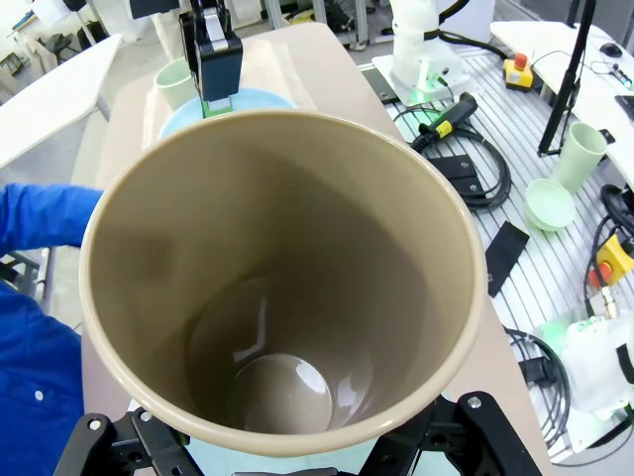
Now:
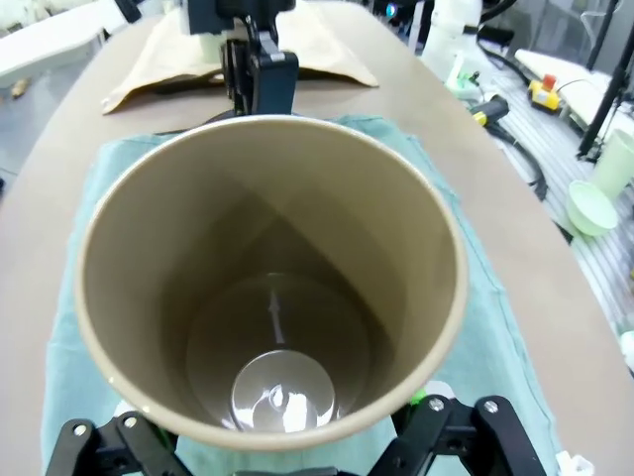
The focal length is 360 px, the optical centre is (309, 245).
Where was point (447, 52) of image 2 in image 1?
[412, 58]
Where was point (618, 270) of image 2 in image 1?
[578, 257]
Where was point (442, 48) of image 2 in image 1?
[407, 55]
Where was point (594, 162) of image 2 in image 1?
[558, 153]
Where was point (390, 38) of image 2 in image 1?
[352, 70]
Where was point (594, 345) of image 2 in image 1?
[491, 365]
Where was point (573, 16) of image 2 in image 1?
out of view
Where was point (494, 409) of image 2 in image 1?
on the gripper
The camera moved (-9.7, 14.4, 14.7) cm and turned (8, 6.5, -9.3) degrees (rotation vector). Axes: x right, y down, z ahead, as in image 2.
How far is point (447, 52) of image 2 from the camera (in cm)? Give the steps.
In image 1: (412, 58)
Lens distortion: too large to triangulate
Depth by eye ~ 70.5 cm
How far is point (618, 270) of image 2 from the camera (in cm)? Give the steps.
In image 1: (578, 257)
Lens distortion: too large to triangulate
Depth by eye ~ 46.1 cm
